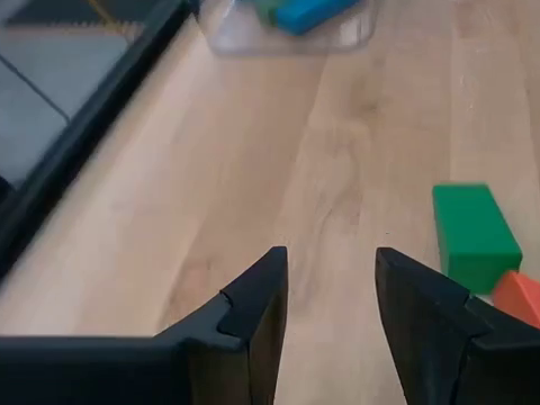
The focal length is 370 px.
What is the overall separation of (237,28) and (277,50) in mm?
61

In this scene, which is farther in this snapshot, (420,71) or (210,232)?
(420,71)

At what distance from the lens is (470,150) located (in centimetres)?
20.8

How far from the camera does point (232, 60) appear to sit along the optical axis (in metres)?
0.32

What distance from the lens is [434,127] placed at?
0.22 metres

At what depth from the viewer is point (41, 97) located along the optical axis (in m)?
2.03

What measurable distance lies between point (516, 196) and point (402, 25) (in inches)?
7.12

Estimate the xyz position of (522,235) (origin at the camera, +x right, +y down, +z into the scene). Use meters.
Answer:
(0.127, 0.017, 0.172)

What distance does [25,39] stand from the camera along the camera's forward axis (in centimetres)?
247.0

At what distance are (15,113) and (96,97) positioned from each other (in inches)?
82.59

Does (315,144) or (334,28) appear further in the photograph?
(334,28)

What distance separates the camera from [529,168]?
0.19m

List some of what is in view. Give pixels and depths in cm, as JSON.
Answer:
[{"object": "green block", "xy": [474, 234], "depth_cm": 15.9}]

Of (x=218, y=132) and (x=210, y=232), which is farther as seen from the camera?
(x=218, y=132)

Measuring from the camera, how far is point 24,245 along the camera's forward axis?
24.2 cm

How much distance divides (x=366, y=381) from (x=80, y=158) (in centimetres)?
24.4

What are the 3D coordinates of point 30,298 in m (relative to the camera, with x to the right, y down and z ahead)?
(-0.138, 0.056, 0.220)

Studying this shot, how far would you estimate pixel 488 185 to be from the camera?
19.2 cm
